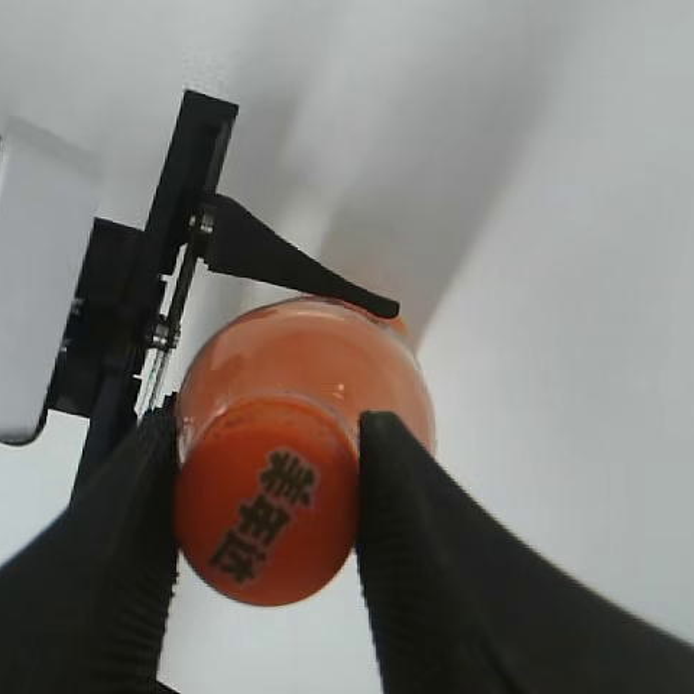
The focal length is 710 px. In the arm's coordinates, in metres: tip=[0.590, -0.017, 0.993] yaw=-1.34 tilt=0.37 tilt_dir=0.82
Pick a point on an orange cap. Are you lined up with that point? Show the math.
Orange cap: pixel (266, 495)
Spot straight below the gripper: (271, 469)
Gap right in the picture ≈ 0.004 m
Gap up in the picture ≈ 0.002 m
Picture right, in the arm's axes = (cos(yaw), sin(yaw)) = (cos(-1.34), sin(-1.34)) = (0.229, -0.973)
Picture up, in the arm's axes = (-sin(yaw), cos(yaw)) = (0.973, 0.229)
Move = gap right × picture right + gap up × picture up = 0.004 × (0.229, -0.973) + 0.002 × (0.973, 0.229) = (0.003, -0.003) m
Goal = tip + move = (0.590, -0.017) + (0.003, -0.003) = (0.593, -0.020) m
Length of the move = √(0.003² + (-0.003)²) = 0.004 m
Lined up (within 0.02 m)? 0.004 < 0.02, so yes
